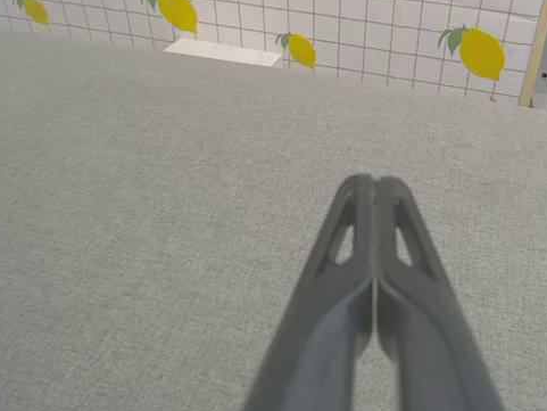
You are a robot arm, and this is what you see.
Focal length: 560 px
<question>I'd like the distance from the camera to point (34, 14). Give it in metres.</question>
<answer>1.228 metres.</answer>
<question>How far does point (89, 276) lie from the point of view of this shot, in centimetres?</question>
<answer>32.8 centimetres.</answer>
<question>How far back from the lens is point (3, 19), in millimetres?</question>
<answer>1267 millimetres.</answer>
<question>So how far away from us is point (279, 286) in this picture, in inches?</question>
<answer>12.4 inches.</answer>
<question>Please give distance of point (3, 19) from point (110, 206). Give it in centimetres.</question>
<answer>109.4 centimetres.</answer>
